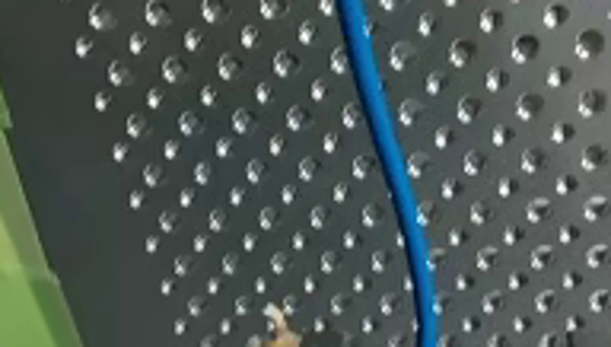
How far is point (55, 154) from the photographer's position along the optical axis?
37.4 cm

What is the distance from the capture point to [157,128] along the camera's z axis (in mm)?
355

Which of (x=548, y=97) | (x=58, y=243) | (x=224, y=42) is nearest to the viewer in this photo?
(x=548, y=97)

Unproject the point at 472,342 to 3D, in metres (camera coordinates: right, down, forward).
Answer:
(0.065, 0.066, 0.368)

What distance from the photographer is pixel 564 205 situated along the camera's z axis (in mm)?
326

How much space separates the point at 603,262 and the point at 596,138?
5.1 cm

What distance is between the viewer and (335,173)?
0.345 meters

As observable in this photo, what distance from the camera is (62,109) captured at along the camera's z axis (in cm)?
36.3

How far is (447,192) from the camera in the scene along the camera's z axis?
33.8 cm

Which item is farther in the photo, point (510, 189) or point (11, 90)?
point (11, 90)

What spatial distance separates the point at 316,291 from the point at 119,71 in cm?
10.8

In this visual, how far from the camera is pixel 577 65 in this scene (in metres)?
0.300

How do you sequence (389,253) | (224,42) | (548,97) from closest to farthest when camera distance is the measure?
1. (548,97)
2. (224,42)
3. (389,253)

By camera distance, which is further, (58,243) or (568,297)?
(58,243)

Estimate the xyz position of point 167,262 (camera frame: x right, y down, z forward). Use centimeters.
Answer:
(-5.4, 3.5, 38.7)

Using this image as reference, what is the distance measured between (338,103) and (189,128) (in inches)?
2.30

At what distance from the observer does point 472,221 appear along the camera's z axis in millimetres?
340

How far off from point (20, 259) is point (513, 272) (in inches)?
7.84

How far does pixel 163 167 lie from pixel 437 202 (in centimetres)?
10.2

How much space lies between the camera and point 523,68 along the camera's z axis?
1.003ft

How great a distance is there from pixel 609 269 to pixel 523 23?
98mm

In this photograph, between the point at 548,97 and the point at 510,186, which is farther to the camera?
the point at 510,186

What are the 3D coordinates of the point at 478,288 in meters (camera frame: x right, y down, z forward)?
(0.065, 0.043, 0.353)
